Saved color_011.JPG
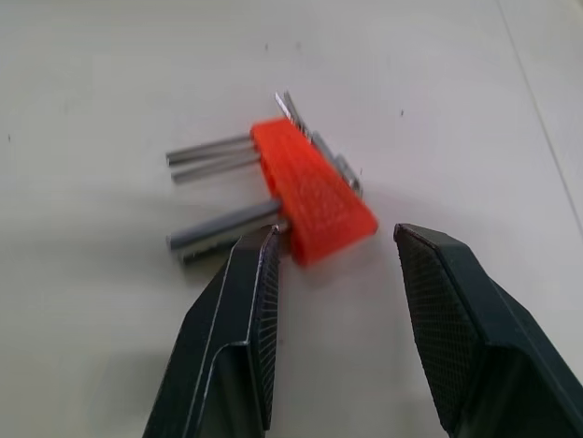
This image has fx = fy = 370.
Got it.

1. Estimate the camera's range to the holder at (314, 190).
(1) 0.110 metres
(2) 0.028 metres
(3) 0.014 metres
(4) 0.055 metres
(1)
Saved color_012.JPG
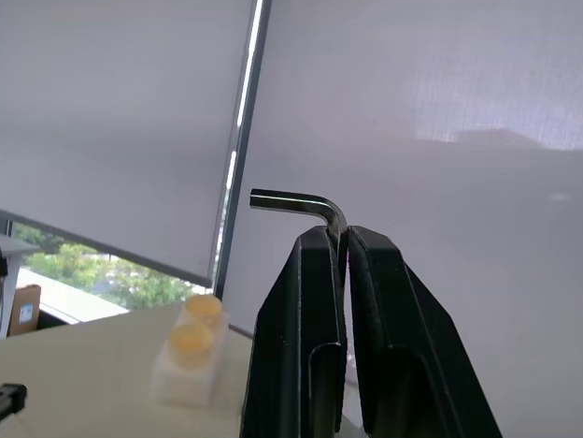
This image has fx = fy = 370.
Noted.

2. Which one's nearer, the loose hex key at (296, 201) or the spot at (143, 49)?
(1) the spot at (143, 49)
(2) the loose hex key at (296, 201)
(2)
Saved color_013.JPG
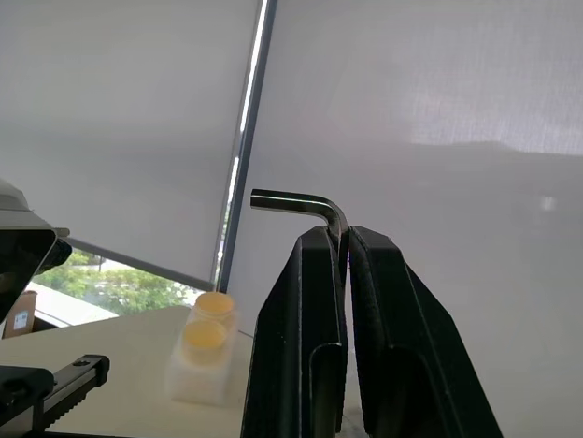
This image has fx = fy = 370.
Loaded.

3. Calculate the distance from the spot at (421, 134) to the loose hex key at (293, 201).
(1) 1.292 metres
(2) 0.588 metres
(2)
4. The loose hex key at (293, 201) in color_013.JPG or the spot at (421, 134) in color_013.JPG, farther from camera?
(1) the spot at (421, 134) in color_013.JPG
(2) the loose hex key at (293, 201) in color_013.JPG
(1)
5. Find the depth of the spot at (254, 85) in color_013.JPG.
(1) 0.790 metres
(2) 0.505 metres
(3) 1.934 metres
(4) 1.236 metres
(1)
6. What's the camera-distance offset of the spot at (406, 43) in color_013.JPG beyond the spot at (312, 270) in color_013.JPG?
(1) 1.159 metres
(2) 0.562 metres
(2)
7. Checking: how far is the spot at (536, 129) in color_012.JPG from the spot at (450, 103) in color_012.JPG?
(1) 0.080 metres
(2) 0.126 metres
(2)
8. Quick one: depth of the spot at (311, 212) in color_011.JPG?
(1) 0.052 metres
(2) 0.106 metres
(2)
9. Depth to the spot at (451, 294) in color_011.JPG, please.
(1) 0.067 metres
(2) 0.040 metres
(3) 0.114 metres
(1)
